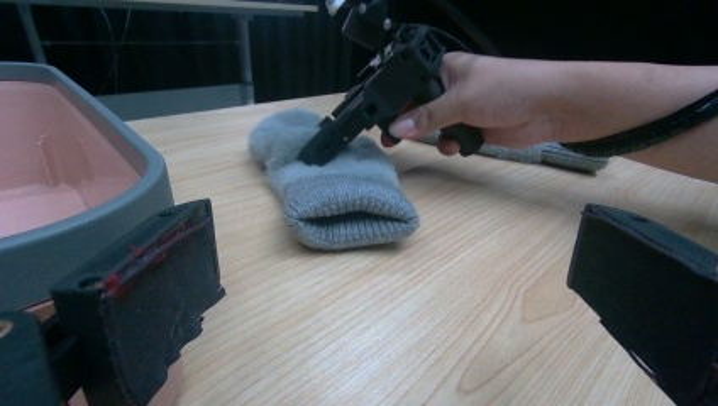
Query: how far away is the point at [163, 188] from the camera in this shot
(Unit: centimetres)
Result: roughly 10.7 cm
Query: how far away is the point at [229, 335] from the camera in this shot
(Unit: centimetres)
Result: roughly 16.6 cm
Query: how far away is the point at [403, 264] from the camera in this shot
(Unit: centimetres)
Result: roughly 22.2 cm
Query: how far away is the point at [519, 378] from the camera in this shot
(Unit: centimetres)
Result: roughly 15.4 cm
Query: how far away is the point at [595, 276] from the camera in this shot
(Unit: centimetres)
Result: roughly 8.5 cm
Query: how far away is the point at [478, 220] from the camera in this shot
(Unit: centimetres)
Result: roughly 27.6 cm
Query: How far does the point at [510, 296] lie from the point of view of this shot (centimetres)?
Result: roughly 20.1 cm
